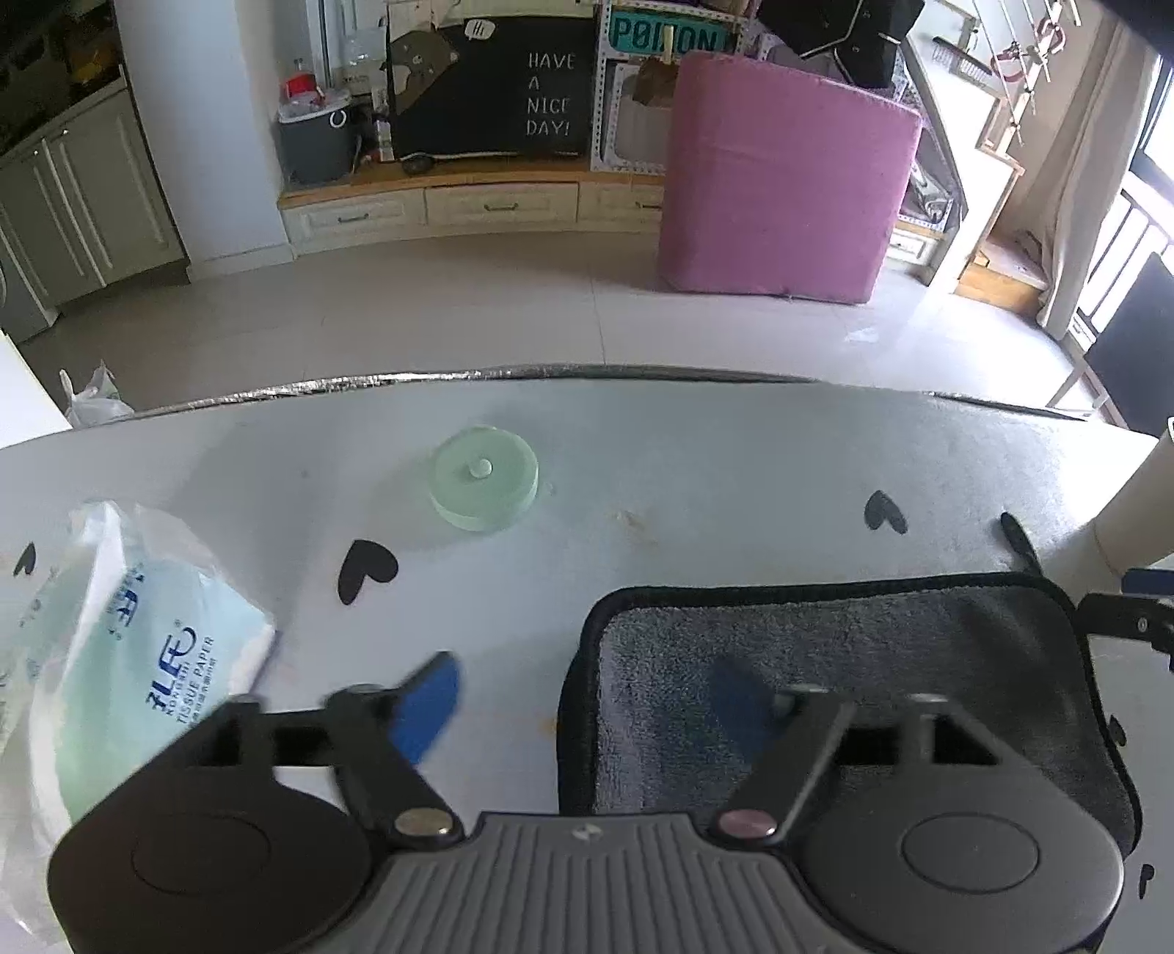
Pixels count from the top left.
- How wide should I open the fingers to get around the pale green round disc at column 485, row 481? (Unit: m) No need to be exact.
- Approximately 0.05 m.
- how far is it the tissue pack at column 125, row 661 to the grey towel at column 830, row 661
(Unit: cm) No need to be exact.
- Roughly 27 cm.
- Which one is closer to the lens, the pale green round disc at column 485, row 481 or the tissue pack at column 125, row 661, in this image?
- It's the tissue pack.
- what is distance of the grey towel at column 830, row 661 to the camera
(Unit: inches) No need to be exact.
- Approximately 8 in.
